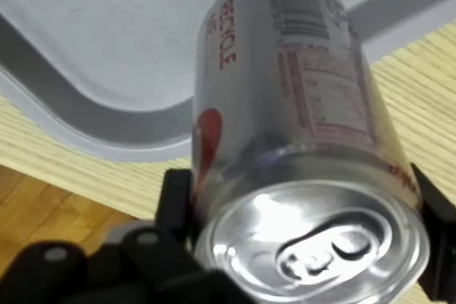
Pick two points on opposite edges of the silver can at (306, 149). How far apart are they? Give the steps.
Physical span ≈ 5.5 cm
Edges: (192, 197), (388, 116)
Span in the image = √((388 - 192)² + (197 - 116)²) = 212 px
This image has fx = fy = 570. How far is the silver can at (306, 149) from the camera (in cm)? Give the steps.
Distance from the camera = focal length × physical span / span in the image = 570 × 5.5 / 212 = 14.8 cm
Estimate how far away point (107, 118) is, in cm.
27.4
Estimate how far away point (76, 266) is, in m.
0.112
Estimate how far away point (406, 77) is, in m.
0.272
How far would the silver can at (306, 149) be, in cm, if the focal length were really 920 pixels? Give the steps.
Distance from the camera = focal length × physical span / span in the image = 920 × 5.5 / 212 = 23.9 cm
